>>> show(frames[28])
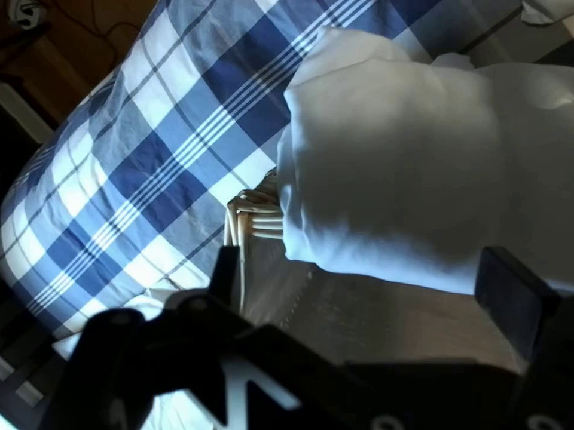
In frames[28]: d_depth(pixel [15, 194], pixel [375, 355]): 54.7 centimeters
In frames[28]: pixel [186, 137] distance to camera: 83.6 centimeters
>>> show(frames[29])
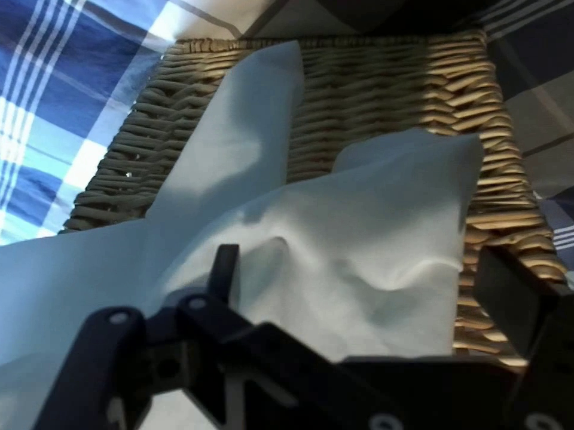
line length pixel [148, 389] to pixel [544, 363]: 9.1 centimeters
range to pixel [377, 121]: 34.3 centimeters
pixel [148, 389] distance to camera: 11.2 centimeters
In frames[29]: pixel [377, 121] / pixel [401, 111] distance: 2.0 centimeters
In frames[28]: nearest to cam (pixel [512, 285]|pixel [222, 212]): Pixel [512, 285]
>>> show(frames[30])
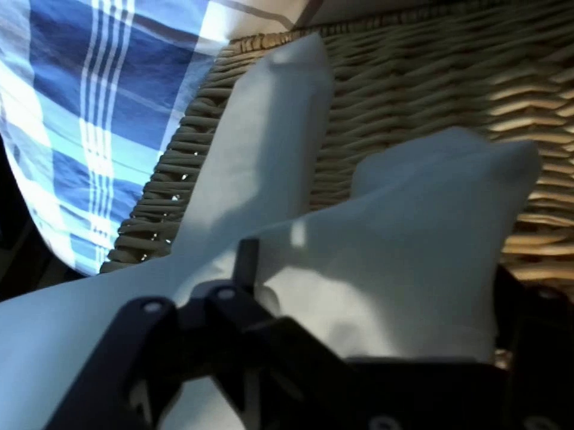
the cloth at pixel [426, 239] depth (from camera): 14.5 centimeters
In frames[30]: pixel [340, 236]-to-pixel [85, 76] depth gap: 32.6 centimeters
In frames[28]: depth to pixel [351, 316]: 63.4 centimeters
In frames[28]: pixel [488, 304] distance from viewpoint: 15.3 centimeters
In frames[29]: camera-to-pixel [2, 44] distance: 45.6 centimeters
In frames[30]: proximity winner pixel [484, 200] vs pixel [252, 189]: Pixel [484, 200]
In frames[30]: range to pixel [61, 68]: 47.6 centimeters
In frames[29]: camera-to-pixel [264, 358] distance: 8.7 centimeters
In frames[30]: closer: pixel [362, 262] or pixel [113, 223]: Pixel [362, 262]
